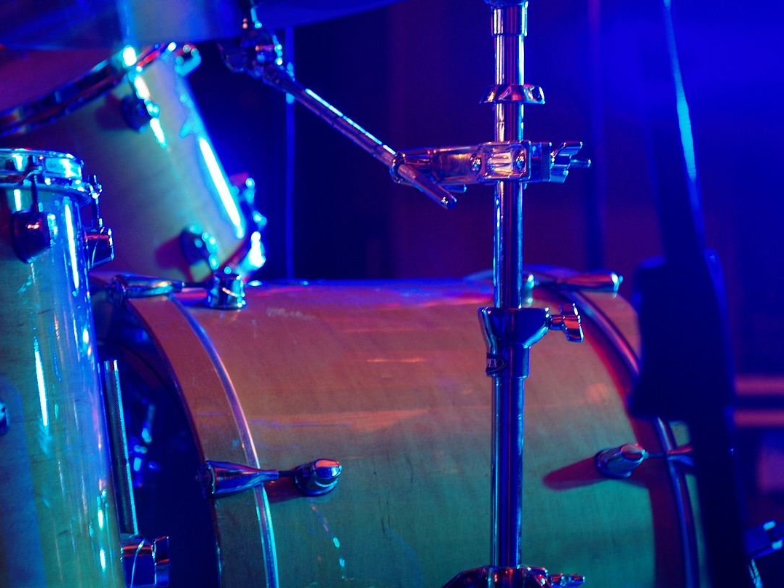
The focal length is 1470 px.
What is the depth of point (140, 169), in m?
1.612
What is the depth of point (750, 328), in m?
2.144
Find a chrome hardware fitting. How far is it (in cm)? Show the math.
Location: (493, 163)
Opposite edges: (392, 167), (587, 161)
Span in pixels = sqrt((587 - 392)^2 + (167 - 161)^2) = 195 px
Physical span ≈ 15.1 cm
Distance from the camera = focal length * physical span / span in pixels = 1470 * 15.1 / 195 = 113.8 cm
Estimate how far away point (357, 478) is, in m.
1.279
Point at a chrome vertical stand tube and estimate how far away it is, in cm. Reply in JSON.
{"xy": [510, 275], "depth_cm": 116.5}
